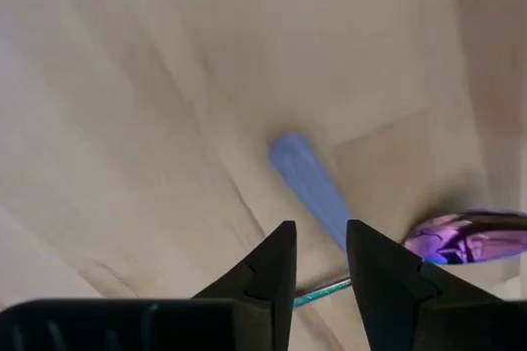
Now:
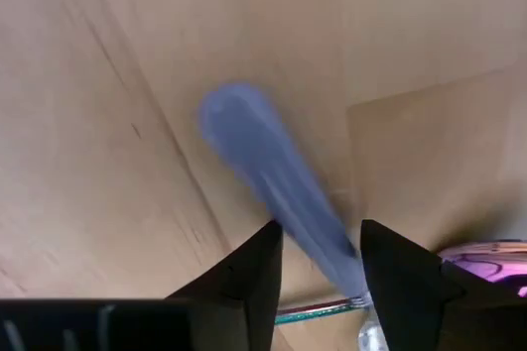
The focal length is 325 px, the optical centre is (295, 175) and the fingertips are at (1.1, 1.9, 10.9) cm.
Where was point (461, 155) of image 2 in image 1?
[408, 163]
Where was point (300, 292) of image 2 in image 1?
[323, 272]
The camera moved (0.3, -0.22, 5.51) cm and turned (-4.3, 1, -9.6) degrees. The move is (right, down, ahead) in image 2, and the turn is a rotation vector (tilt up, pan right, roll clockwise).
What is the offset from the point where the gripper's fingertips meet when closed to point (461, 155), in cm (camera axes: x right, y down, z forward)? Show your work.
Same point in image 1: (408, 163)
Lens distortion: small
Corrected for the turn = (408, 163) rotated by (4.3, -1, 9.6) degrees = (405, 157)
Disparity in x = 405 − 461 = -56 px
Pixels from centre = 405 − 295 = 110 px
Depth = (focal length × move right − pixels from centre × move ahead) ÷ disparity = (325 × 0.3 − 110 × 5.51) ÷ (-56) = (97.5 − 606.1) ÷ (-56) = -508.6 ÷ (-56) = 9.1 cm
Right of the camera = (x − centre x) × depth ÷ focal length = (461 − 295) × 9.1 ÷ 325 = 4.6 cm
Down from the camera = (y − centre y) × depth ÷ focal length = (155 − 175) × 9.1 ÷ 325 = -0.6 cm
From the fingertips = (right, down, depth) − fingertips = (4.6, -0.6, 9.1) − (1.1, 1.9, 10.9) = (3.5, -2.5, -1.8) cm
Between the fingers? no
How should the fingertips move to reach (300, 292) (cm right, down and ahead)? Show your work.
Same point in image 1: (323, 272)
Lens distortion: small
Corrected for the turn = (323, 272) rotated by (4.3, -1, 9.6) degrees = (303, 249)
Disparity in y = 249 − 292 = -43 px
Pixels from centre = 249 − 175 = 74 px
Depth = (focal length × move down − pixels from centre × move ahead) ÷ disparity = (325 × (-0.22) − 74 × 5.51) ÷ (-43) = (-71.5 − 407.74) ÷ (-43) = -479.24 ÷ (-43) = 11.1 cm
Right of the camera = (x − centre x) × depth ÷ focal length = (300 − 295) × 11.1 ÷ 325 = 0.2 cm
Down from the camera = (y − centre y) × depth ÷ focal length = (292 − 175) × 11.1 ÷ 325 = 4.0 cm
From the fingertips = (right, down, depth) − fingertips = (0.2, 4.0, 11.1) − (1.1, 1.9, 10.9) = (-0.9, 2.1, 0.2) cm
Between the fingers? no
